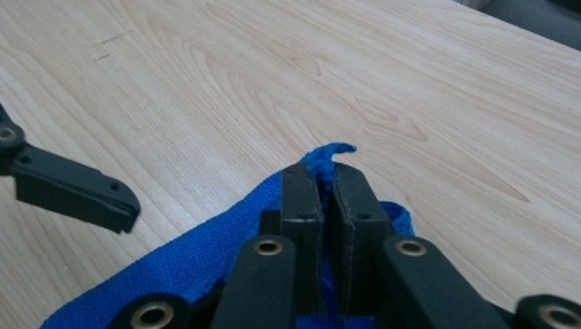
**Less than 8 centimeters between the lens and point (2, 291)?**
No.

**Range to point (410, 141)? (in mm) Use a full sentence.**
Looking through the camera, point (410, 141) is about 244 millimeters away.

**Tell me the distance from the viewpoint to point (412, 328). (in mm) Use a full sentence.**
Point (412, 328) lies at roughly 55 millimeters from the camera.

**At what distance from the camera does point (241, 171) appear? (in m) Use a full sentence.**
In camera coordinates, point (241, 171) has a depth of 0.227 meters.

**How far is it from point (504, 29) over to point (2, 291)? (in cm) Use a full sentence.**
In the real scene, point (504, 29) and point (2, 291) are separated by 42.8 centimeters, point to point.

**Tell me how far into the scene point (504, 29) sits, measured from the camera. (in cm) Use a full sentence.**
From the lens, point (504, 29) is about 33.0 centimeters away.

